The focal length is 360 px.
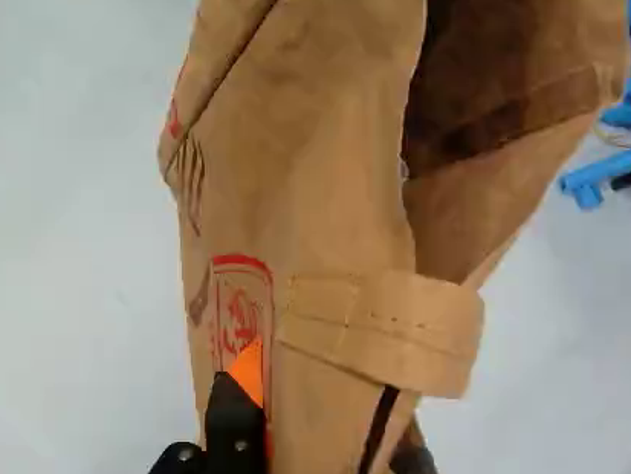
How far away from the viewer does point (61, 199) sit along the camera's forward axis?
1194mm

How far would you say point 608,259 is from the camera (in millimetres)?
1256

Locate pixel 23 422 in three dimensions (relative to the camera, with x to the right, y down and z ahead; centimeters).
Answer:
(-95.3, 59.7, 98.8)

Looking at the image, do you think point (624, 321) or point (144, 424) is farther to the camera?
point (624, 321)

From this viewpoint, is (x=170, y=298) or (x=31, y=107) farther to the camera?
(x=31, y=107)

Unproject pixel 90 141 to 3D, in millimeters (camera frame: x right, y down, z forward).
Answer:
(-787, -335, 1255)

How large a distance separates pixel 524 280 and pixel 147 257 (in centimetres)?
120.6

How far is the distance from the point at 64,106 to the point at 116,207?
1.420ft

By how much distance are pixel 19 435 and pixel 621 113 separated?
2.159 meters

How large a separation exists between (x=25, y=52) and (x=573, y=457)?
2293 millimetres

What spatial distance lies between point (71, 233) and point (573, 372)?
5.480 feet

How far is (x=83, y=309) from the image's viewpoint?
43.30 inches

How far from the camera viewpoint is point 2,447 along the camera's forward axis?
0.962 m

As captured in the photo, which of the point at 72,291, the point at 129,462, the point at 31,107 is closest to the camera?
the point at 129,462

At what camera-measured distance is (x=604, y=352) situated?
1.180 m

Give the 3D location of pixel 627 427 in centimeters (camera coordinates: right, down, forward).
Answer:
(93.3, 57.3, 112.5)

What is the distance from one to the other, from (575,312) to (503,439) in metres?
0.448

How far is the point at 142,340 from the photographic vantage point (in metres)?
1.088

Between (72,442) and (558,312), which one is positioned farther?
(558,312)

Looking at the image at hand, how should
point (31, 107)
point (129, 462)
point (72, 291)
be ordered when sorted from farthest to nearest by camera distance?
point (31, 107), point (72, 291), point (129, 462)

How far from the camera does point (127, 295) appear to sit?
1.122m

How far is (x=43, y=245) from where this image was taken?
114.8 centimetres

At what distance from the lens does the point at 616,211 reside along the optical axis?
129.7cm
